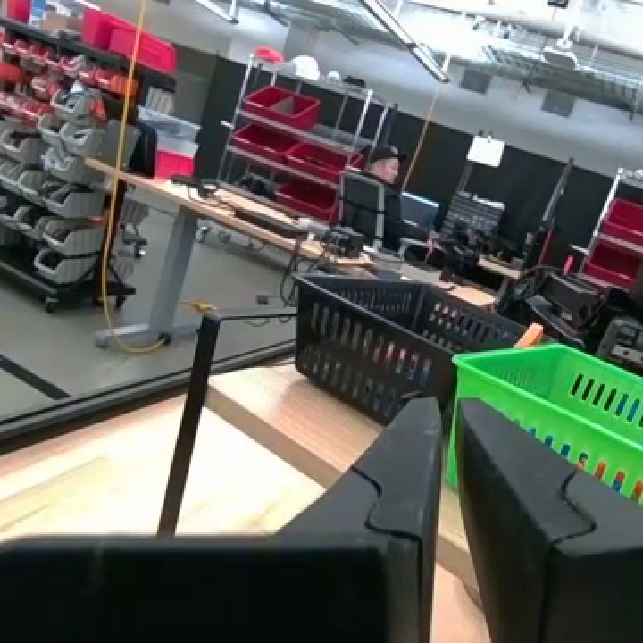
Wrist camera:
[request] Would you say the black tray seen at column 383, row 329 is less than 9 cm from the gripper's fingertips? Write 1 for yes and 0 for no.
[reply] 0
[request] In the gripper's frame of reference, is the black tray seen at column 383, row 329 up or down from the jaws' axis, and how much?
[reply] down by 4.6 cm
